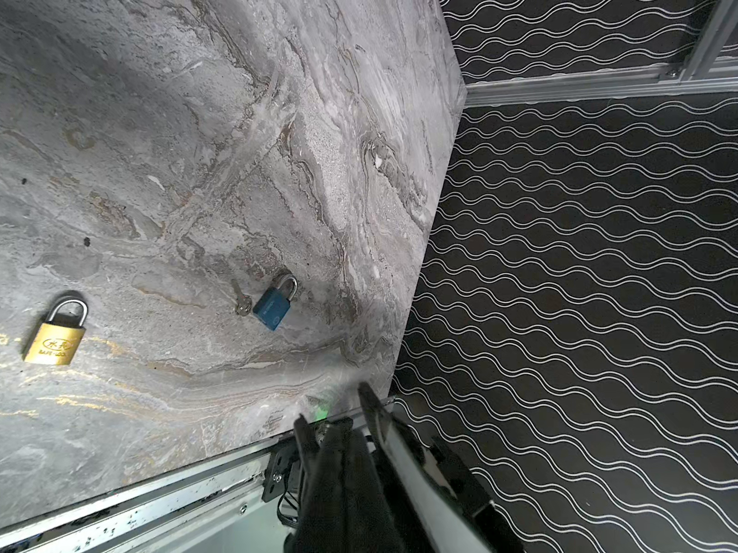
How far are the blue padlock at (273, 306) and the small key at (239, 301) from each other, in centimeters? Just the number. 4
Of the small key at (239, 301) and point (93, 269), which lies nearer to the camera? point (93, 269)
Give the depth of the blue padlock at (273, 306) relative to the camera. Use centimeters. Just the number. 34
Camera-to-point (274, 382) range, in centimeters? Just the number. 40
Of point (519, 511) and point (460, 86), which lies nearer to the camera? point (519, 511)
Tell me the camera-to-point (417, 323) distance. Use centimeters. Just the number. 77
